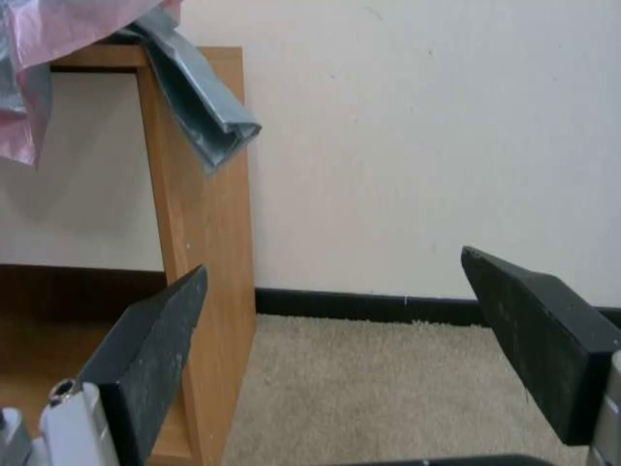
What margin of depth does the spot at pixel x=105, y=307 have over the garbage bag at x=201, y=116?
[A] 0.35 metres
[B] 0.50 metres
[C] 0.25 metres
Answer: A
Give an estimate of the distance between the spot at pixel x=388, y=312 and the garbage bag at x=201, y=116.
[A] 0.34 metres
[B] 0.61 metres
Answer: B
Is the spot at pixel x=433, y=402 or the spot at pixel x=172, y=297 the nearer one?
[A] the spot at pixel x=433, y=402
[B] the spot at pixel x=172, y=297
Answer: B
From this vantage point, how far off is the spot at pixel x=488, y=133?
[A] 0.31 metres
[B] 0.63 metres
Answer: B
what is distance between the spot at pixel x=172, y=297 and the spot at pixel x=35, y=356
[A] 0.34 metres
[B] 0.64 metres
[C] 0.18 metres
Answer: B
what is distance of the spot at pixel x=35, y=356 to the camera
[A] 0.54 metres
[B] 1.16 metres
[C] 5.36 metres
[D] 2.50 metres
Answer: A
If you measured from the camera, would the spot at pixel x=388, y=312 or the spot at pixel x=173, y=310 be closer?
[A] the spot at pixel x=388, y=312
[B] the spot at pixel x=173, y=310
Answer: B
